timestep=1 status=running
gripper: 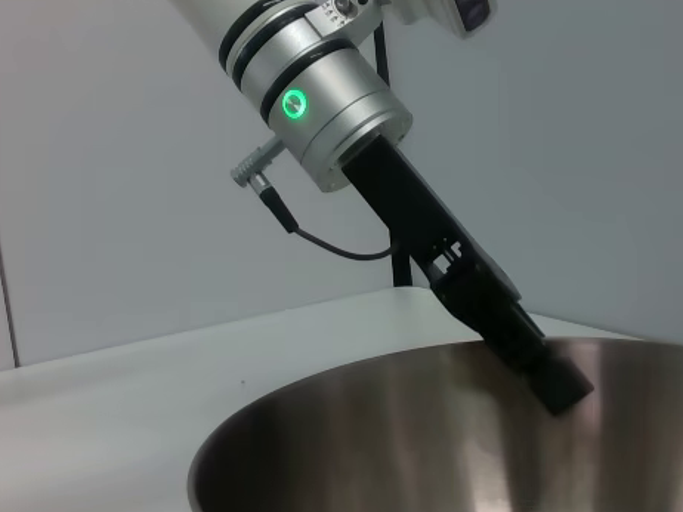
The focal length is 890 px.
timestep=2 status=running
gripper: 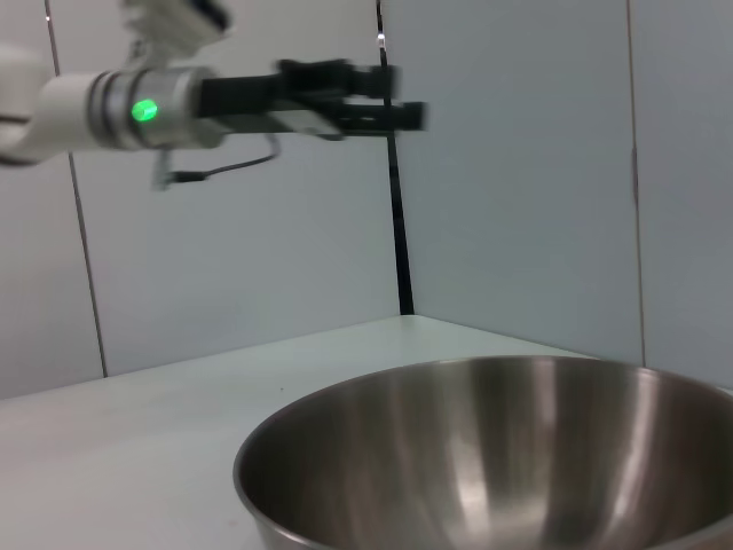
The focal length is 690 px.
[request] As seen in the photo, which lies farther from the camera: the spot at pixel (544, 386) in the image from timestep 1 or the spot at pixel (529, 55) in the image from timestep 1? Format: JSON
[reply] {"estimate": "spot at pixel (529, 55) in the image from timestep 1"}
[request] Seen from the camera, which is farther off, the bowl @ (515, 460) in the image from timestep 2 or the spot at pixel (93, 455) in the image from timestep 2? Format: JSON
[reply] {"estimate": "spot at pixel (93, 455) in the image from timestep 2"}
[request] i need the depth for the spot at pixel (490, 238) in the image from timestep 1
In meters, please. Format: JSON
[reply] {"estimate_m": 0.854}
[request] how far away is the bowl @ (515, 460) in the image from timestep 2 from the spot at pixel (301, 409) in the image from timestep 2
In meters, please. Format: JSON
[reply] {"estimate_m": 0.123}
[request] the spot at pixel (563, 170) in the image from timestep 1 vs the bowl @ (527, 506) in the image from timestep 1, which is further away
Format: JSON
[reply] {"estimate": "spot at pixel (563, 170) in the image from timestep 1"}
